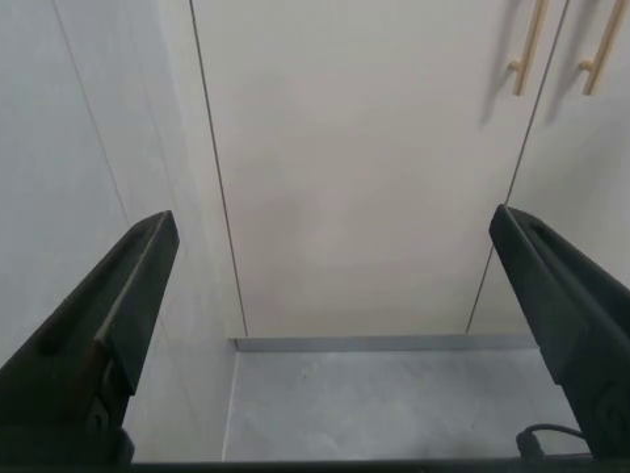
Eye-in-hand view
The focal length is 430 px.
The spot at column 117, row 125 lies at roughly 0.330 m from the camera.
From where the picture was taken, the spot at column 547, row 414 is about 0.756 m away.
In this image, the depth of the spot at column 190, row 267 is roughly 0.549 m.
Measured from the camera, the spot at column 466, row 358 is 0.837 m away.
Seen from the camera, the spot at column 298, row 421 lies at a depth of 0.747 m.
